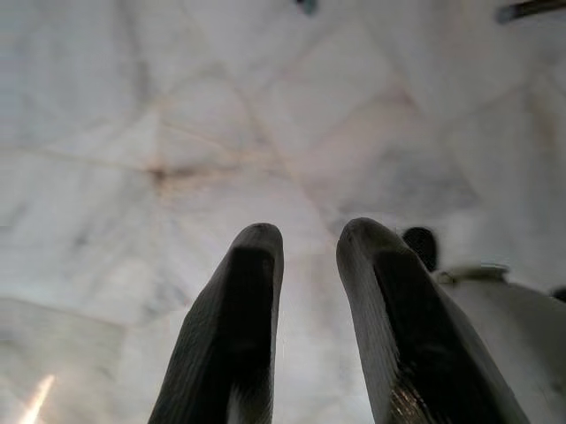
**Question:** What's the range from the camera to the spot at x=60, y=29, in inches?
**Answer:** 31.3 inches or so.

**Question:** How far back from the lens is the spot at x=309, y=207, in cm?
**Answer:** The depth is 65.9 centimeters.

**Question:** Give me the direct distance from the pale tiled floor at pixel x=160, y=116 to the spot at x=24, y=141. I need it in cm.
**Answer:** About 33.2 centimeters.

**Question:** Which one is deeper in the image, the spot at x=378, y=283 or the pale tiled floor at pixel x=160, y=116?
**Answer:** The pale tiled floor at pixel x=160, y=116 lies farther out.

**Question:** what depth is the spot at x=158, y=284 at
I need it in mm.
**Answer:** Somewhere near 723 millimeters.

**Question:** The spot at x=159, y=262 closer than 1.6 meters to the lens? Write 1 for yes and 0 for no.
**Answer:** 1

